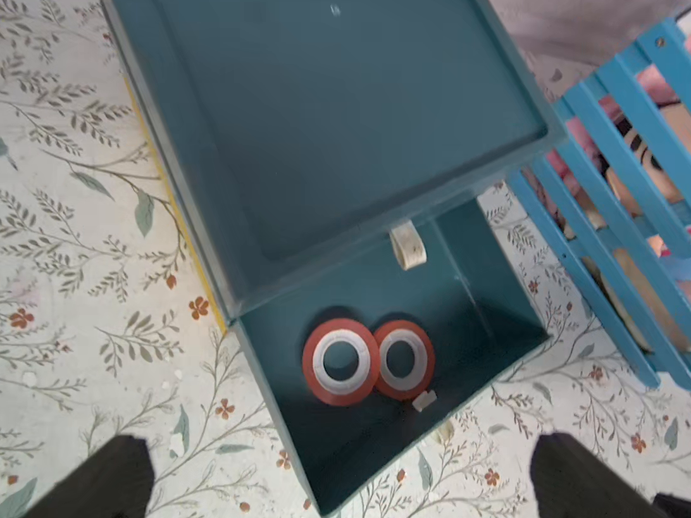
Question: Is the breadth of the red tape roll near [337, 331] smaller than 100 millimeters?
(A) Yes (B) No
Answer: (A) Yes

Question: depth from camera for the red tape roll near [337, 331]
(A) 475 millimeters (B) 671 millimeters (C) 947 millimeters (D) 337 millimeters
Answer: (D) 337 millimeters

